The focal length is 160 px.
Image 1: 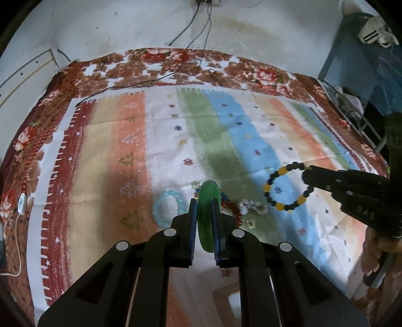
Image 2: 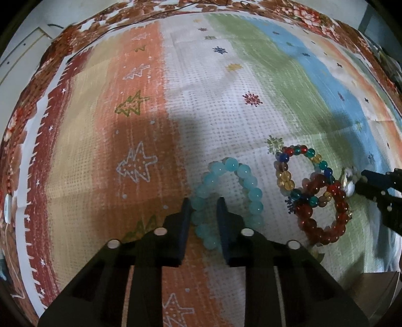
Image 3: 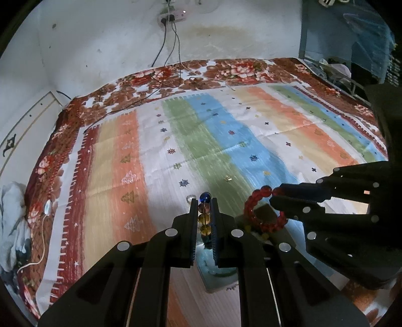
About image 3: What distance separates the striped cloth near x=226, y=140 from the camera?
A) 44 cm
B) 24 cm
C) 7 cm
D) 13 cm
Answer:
A) 44 cm
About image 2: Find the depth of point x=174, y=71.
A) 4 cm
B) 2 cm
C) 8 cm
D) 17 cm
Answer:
D) 17 cm
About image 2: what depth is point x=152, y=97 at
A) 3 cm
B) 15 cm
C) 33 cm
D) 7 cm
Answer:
B) 15 cm
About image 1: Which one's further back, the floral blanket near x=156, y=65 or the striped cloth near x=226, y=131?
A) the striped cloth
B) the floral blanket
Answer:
B) the floral blanket
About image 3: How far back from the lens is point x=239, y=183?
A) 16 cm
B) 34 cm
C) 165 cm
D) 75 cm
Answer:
B) 34 cm
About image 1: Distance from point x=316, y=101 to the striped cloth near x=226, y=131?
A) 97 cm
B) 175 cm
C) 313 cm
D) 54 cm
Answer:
A) 97 cm
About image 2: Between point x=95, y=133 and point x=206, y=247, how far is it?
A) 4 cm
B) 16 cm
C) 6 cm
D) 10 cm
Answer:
B) 16 cm
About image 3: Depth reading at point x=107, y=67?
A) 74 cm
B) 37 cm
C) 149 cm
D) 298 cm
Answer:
A) 74 cm
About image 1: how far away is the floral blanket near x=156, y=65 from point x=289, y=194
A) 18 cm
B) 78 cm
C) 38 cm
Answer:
B) 78 cm
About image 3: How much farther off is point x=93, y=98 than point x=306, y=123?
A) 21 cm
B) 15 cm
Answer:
A) 21 cm
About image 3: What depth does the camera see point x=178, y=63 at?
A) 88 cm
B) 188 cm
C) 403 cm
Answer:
A) 88 cm
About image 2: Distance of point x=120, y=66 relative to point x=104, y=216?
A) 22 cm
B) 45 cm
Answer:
A) 22 cm
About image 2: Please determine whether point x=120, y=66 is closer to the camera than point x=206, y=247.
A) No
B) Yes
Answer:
A) No
